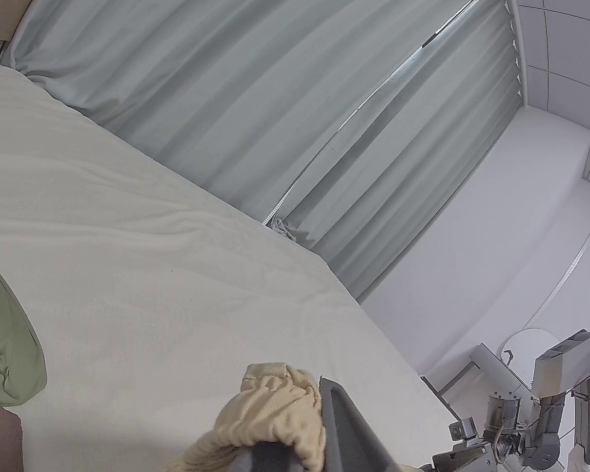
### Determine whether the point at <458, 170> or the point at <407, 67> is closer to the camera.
the point at <407, 67>

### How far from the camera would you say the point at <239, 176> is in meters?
Around 1.21 m.

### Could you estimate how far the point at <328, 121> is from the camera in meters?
Estimated at 1.23 m.

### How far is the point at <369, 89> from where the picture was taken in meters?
Roughly 1.22 m.

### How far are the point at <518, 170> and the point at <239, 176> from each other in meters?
It comes to 2.43 m.

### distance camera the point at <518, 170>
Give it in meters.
Maybe 1.81 m.

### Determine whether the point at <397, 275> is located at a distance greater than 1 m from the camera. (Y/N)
Y.

